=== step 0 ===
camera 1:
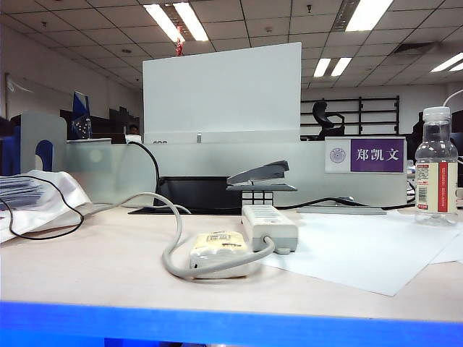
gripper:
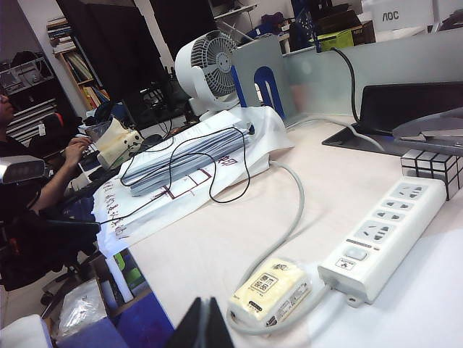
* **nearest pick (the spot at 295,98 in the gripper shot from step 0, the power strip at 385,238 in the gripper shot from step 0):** The power strip at 385,238 in the gripper shot from step 0.
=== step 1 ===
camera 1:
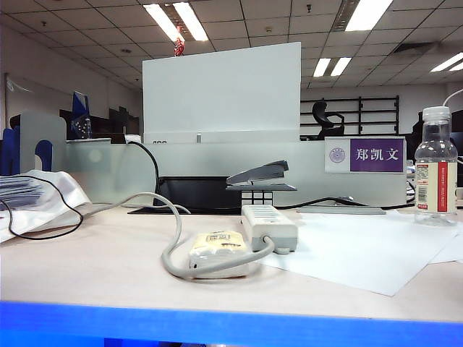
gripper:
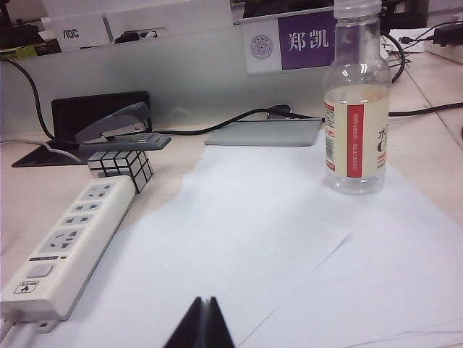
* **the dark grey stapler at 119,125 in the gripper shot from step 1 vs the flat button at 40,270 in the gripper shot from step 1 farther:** The dark grey stapler.
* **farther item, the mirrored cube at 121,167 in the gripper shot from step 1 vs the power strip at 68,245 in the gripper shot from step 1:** The mirrored cube.
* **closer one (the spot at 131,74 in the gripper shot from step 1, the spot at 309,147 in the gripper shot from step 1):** The spot at 309,147 in the gripper shot from step 1.
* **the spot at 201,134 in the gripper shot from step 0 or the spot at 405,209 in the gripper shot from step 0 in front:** The spot at 405,209 in the gripper shot from step 0.
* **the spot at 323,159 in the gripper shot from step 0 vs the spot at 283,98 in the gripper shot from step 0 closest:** The spot at 323,159 in the gripper shot from step 0.
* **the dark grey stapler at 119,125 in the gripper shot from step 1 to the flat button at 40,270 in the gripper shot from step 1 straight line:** 20.1 cm.
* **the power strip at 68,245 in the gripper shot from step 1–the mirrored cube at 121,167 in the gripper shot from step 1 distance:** 13.9 cm.
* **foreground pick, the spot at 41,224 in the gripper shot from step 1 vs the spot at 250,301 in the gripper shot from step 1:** The spot at 250,301 in the gripper shot from step 1.
